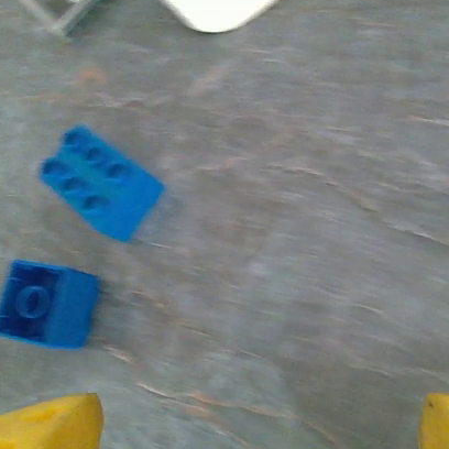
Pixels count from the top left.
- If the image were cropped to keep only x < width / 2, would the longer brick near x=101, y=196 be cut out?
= no
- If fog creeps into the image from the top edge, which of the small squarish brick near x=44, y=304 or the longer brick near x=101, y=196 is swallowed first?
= the longer brick
